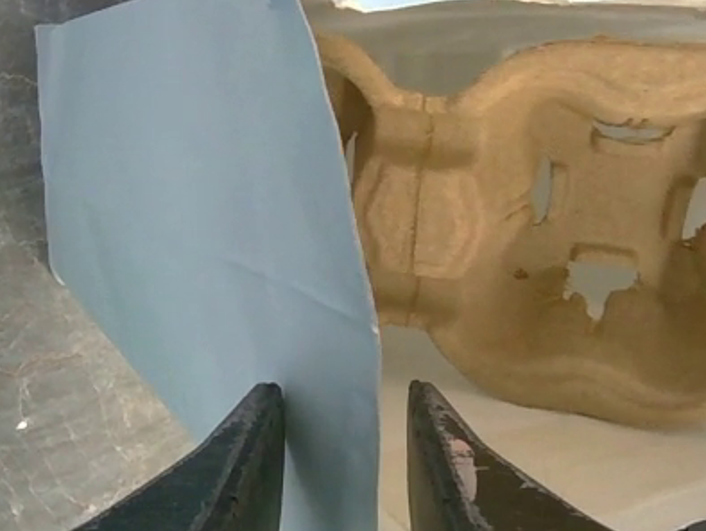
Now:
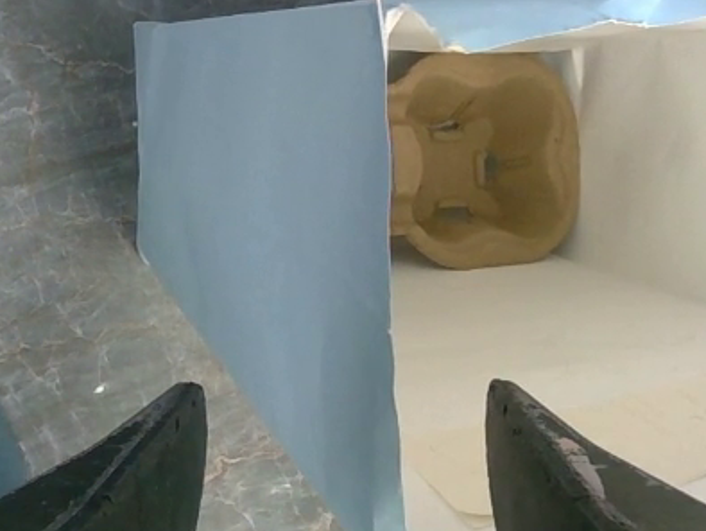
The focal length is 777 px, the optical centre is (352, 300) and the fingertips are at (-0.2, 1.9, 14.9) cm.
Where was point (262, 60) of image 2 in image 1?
[163, 46]
